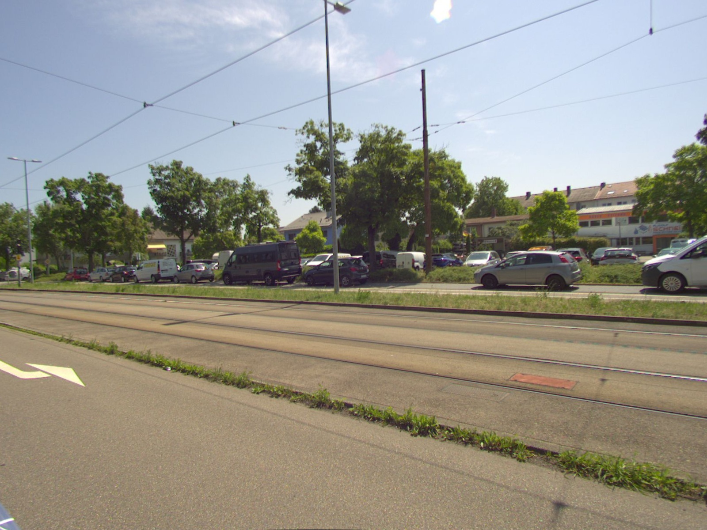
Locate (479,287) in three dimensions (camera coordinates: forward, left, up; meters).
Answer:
(19.14, -5.28, -0.93)

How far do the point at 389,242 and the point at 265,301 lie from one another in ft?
105

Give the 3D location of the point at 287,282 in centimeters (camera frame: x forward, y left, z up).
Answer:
(2671, 404, -106)

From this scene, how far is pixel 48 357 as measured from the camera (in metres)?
8.11

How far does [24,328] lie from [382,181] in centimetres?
1862

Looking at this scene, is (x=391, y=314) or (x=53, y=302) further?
(x=53, y=302)

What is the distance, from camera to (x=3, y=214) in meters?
67.6

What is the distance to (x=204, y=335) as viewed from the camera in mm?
10070

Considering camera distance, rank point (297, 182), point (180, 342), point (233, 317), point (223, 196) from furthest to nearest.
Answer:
point (223, 196)
point (297, 182)
point (233, 317)
point (180, 342)

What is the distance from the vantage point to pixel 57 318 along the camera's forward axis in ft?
48.3

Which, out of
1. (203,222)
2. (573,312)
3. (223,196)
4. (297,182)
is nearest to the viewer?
(573,312)

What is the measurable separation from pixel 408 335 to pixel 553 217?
3769 cm

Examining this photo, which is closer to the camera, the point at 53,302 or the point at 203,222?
the point at 53,302

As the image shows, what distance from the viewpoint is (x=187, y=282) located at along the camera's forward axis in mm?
32207

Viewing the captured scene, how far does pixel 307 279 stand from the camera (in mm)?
24558

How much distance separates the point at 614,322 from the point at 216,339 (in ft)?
26.6

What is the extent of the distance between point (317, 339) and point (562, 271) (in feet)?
39.2

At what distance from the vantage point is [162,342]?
9.40 m

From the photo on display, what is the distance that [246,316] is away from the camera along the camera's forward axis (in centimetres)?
1334

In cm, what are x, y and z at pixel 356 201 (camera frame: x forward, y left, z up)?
(2431, -15, 342)

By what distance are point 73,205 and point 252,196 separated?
104ft

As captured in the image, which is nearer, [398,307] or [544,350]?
[544,350]

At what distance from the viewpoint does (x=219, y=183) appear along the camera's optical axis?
36.0 metres
